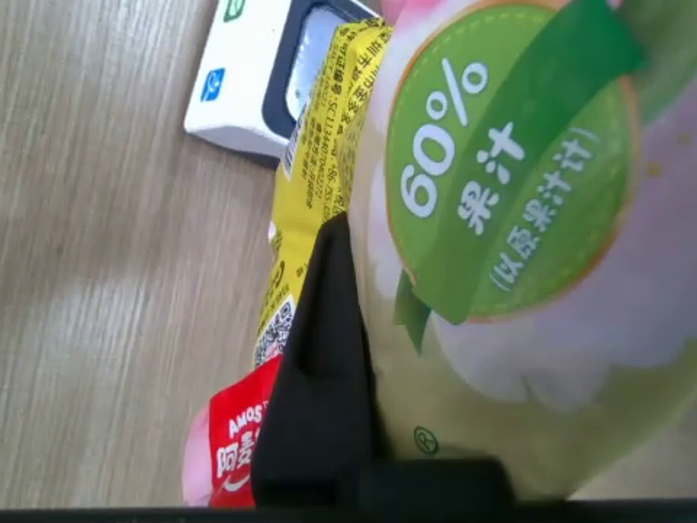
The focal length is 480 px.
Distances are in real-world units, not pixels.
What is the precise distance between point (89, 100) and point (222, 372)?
0.639ft

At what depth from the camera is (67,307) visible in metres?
0.255

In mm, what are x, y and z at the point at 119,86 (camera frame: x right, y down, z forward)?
(-126, -97, 254)

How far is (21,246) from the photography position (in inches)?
9.22

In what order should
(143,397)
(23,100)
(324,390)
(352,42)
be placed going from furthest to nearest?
(143,397)
(23,100)
(352,42)
(324,390)

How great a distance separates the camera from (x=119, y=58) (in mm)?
251

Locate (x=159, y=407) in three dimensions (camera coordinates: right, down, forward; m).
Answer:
(-0.124, 0.096, 0.304)

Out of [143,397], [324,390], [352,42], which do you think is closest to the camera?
[324,390]

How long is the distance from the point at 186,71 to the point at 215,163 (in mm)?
57

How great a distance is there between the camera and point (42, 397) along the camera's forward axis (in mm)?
253

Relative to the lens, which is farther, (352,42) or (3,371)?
(3,371)

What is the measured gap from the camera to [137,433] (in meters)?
0.297

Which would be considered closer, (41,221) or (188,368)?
(41,221)

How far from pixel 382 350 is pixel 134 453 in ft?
0.940

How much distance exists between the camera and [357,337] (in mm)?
79

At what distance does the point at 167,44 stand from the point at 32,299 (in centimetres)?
16.1

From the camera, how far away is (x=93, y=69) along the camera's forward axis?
243 mm

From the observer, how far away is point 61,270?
0.249 metres

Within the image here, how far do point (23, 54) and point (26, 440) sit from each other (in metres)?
0.204

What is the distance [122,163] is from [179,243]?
59 millimetres

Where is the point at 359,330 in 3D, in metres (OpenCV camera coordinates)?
(0.002, 0.011, 0.080)

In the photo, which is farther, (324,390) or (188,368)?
(188,368)

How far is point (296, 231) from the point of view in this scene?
138 mm
